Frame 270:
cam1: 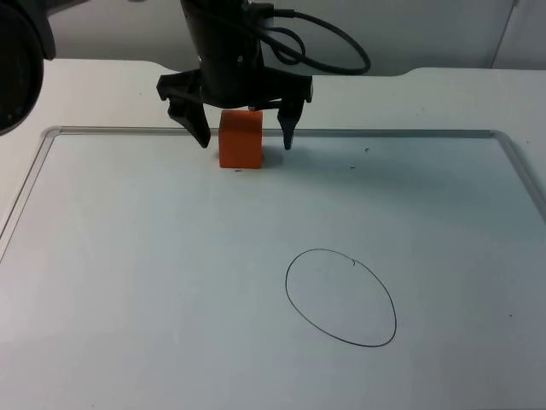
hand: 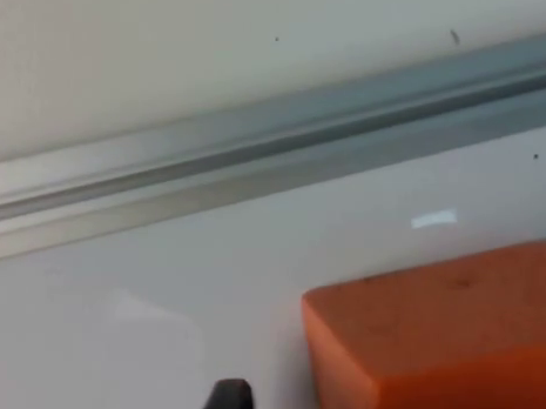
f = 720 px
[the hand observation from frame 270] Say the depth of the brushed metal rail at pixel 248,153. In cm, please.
Roughly 14.6 centimetres from the viewpoint.
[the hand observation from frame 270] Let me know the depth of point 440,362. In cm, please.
About 9.5 centimetres from the camera.
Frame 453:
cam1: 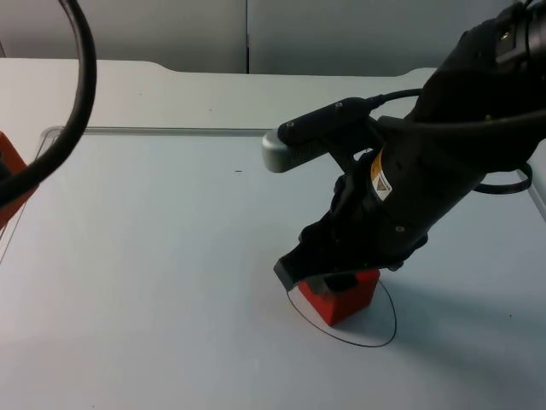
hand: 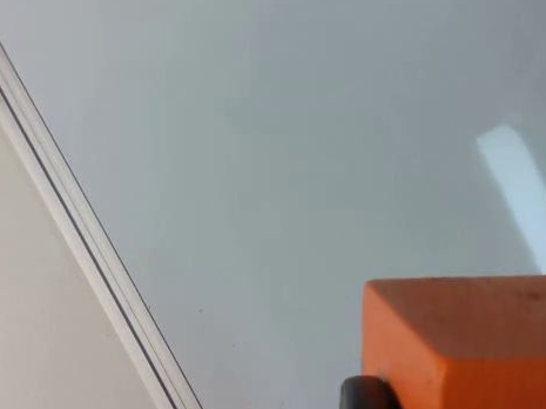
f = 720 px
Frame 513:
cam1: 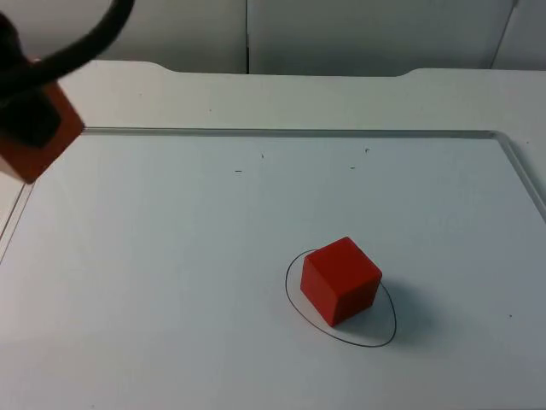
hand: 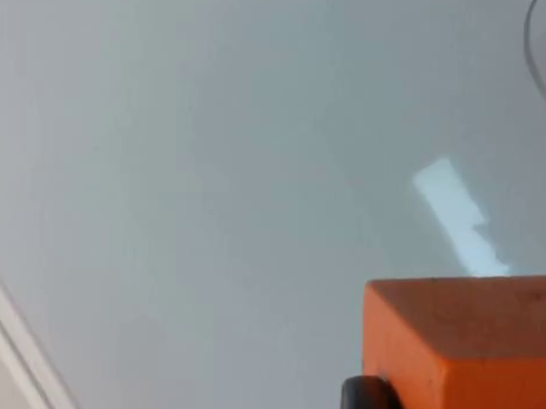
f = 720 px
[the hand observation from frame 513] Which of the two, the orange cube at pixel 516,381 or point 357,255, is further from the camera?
Point 357,255 is deeper.
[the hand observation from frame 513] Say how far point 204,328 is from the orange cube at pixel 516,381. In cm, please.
I get 27.7 centimetres.
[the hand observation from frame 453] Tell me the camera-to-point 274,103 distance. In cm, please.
Depth: 34.1 centimetres.
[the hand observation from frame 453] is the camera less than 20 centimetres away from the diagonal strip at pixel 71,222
no
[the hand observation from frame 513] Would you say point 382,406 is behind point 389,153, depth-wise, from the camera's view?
no
